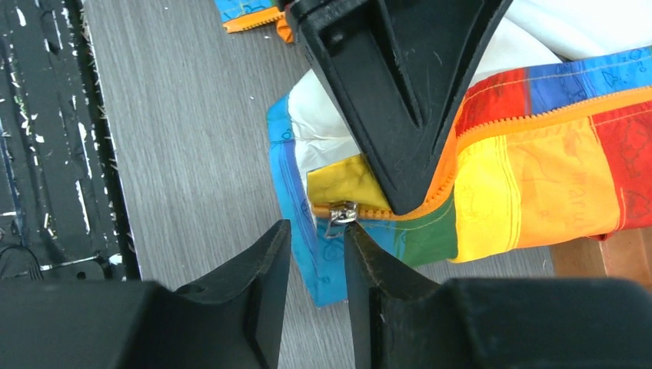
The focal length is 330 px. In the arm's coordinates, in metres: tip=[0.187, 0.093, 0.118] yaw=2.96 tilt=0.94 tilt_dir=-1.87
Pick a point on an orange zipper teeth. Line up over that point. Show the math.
Orange zipper teeth: at (612, 101)
Where the gripper would land: (294, 219)
Offset right in the picture ≈ 0.188 m
Offset up in the picture ≈ 0.075 m
Picture right, in the arm's axes = (cos(yaw), sin(yaw)) = (cos(2.96), sin(2.96)) = (-0.984, 0.181)
Picture up, in the arm's axes = (-sin(yaw), cos(yaw)) = (-0.181, -0.984)
Move = offset right · picture right + offset up · picture up = 0.188 · (-0.984, 0.181) + 0.075 · (-0.181, -0.984) = (-0.199, -0.040) m
New position = tip + move = (0.187, 0.093) + (-0.199, -0.040) = (-0.012, 0.053) m
Length of the move = √((-0.199)² + (-0.040)²) = 0.203 m
Lined up already (within 0.02 m)? 0.203 ≥ 0.02, so no
